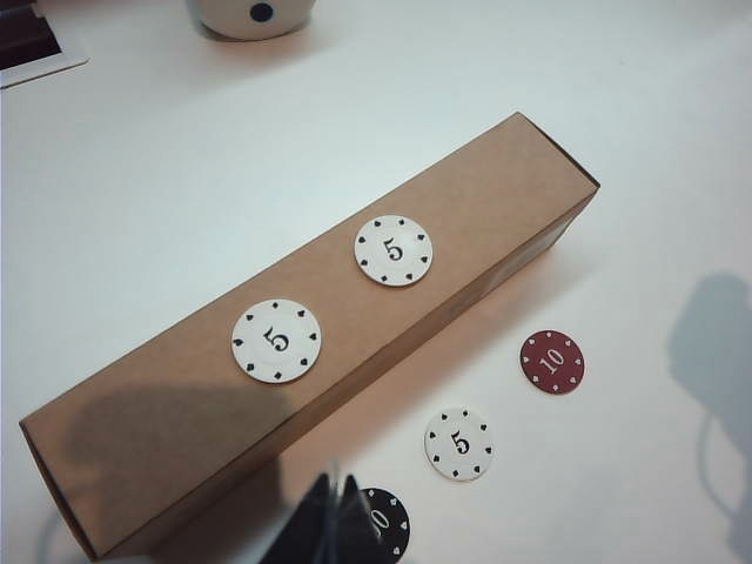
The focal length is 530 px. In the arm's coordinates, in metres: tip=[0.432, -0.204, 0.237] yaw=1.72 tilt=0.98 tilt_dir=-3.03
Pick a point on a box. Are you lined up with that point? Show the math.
Box: pixel (155, 435)
Where the gripper would land if lowered straight down: (338, 536)
Offset right in the picture ≈ -0.075 m
Offset up in the picture ≈ 0.033 m
Picture right, in the arm's axes = (cos(yaw), sin(yaw)) = (cos(1.72), sin(1.72)) = (-0.149, 0.989)
Picture up, in the arm's axes = (-sin(yaw), cos(yaw)) = (-0.989, -0.149)
Move = offset right × picture right + offset up × picture up = -0.075 × (-0.149, 0.989) + 0.033 × (-0.989, -0.149) = (-0.021, -0.079) m
Goal = tip + move = (0.432, -0.204) + (-0.021, -0.079) = (0.411, -0.283) m
Length of the move = √((-0.021)² + (-0.079)²) = 0.082 m
Lined up (within 0.02 m)? 0.082 ≥ 0.02, so no
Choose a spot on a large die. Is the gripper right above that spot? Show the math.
Large die: pixel (233, 18)
Where the gripper would land if lowered straight down: (338, 536)
Offset right in the picture ≈ -0.092 m
Offset up in the picture ≈ 0.316 m
Picture right, in the arm's axes = (cos(yaw), sin(yaw)) = (cos(1.72), sin(1.72)) = (-0.149, 0.989)
Picture up, in the arm's axes = (-sin(yaw), cos(yaw)) = (-0.989, -0.149)
Move = offset right × picture right + offset up × picture up = -0.092 × (-0.149, 0.989) + 0.316 × (-0.989, -0.149) = (-0.299, -0.138) m
Goal = tip + move = (0.432, -0.204) + (-0.299, -0.138) = (0.133, -0.342) m
Length of the move = √((-0.299)² + (-0.138)²) = 0.329 m
Lined up (within 0.02 m)? 0.329 ≥ 0.02, so no
